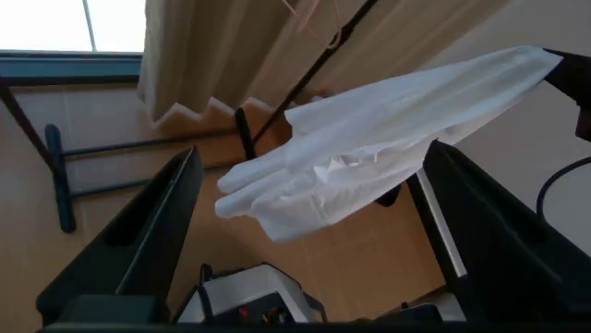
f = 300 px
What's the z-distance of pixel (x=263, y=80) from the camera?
141.0 centimetres.
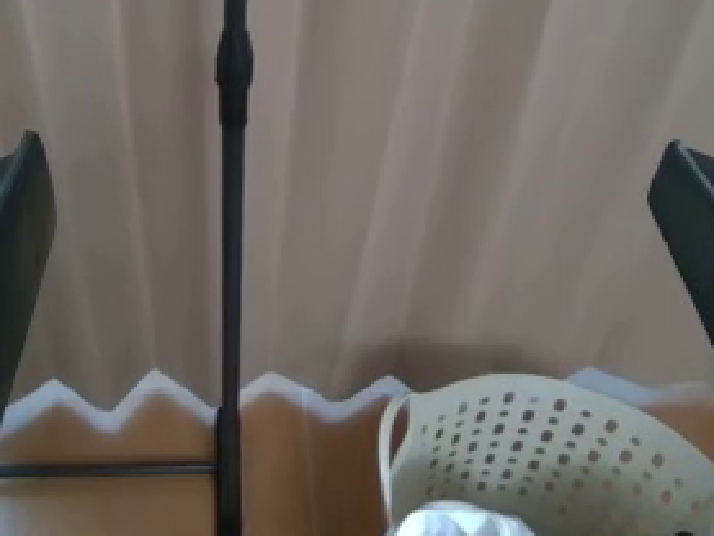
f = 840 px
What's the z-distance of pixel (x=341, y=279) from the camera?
125.3 centimetres.
